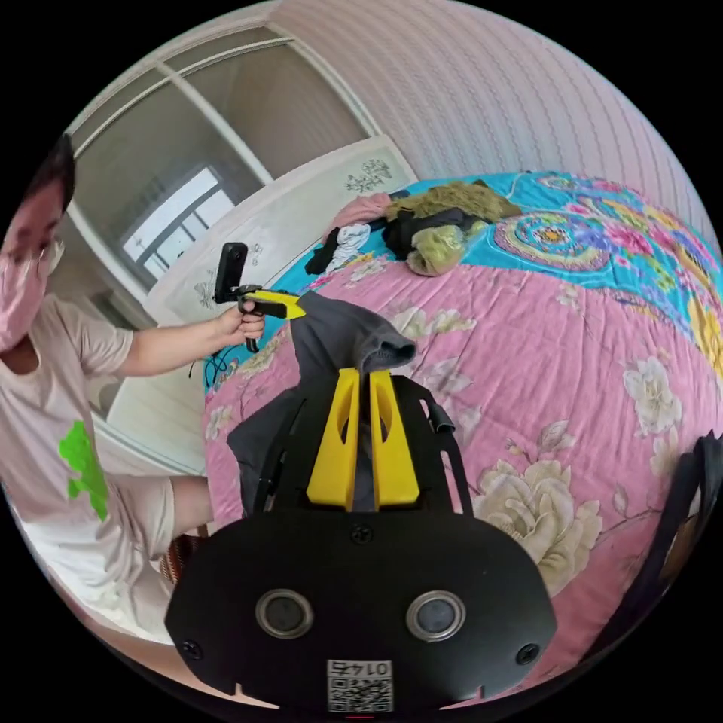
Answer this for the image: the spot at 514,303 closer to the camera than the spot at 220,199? yep
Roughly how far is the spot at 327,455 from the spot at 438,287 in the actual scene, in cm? 43.9 cm
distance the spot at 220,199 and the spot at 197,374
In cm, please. 358.9 cm
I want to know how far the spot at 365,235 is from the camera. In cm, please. 82.3 cm
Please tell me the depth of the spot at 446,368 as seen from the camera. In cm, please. 30.0 cm
